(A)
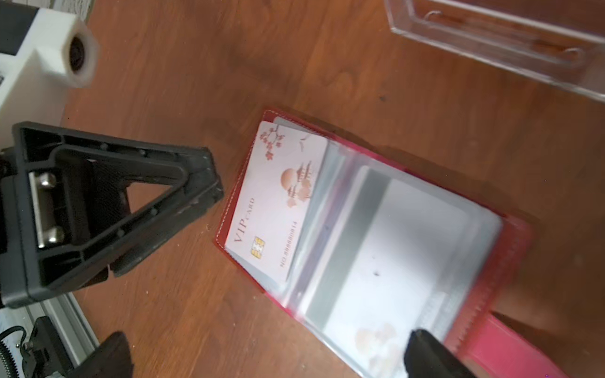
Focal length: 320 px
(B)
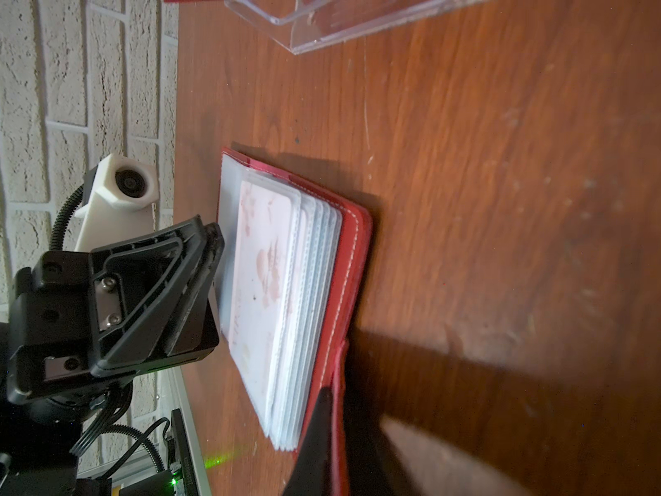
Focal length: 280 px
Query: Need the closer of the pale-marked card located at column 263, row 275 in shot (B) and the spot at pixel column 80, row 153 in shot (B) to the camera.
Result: the pale-marked card located at column 263, row 275 in shot (B)
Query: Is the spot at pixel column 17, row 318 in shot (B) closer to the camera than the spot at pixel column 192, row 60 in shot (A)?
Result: yes
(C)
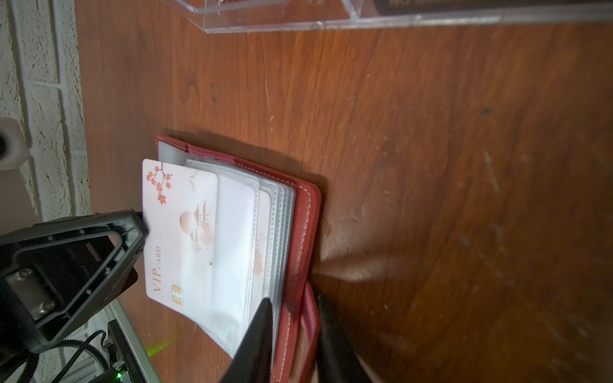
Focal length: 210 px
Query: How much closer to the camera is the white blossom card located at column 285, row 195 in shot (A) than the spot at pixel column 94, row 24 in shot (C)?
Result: 7.9 centimetres
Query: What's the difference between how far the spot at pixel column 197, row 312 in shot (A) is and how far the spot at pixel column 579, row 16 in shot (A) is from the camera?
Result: 9.7 centimetres
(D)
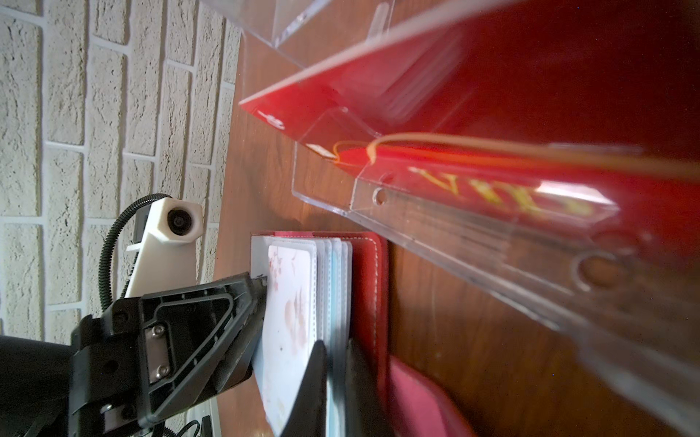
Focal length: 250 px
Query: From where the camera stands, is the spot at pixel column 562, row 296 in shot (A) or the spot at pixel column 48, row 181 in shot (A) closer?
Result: the spot at pixel column 48, row 181 in shot (A)
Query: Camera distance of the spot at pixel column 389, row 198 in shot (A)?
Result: 16.5 centimetres
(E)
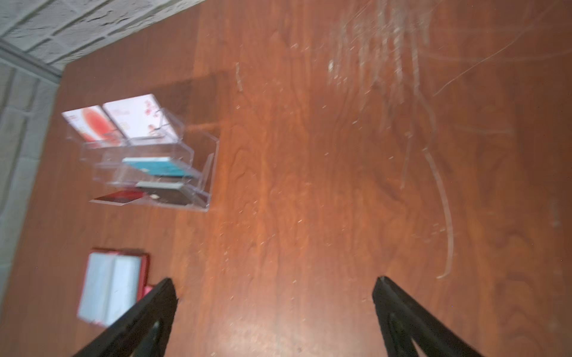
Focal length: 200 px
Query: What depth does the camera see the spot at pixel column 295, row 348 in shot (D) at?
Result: 10.7 centimetres
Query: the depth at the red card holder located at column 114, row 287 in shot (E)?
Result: 31.7 centimetres
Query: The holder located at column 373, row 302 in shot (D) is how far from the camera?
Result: 8.9 centimetres
